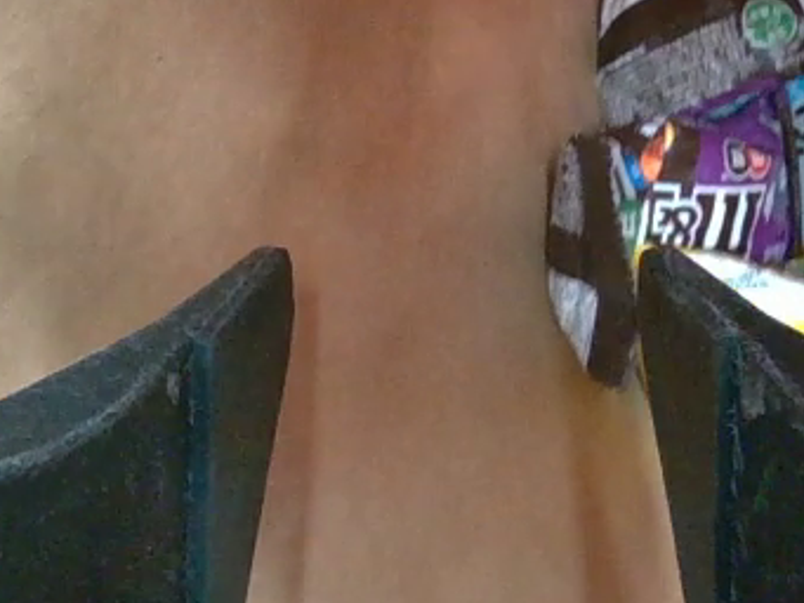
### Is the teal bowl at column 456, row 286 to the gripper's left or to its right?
no teal bowl in view

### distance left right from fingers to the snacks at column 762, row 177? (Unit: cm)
8.7 right

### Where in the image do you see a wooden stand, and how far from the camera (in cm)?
not found

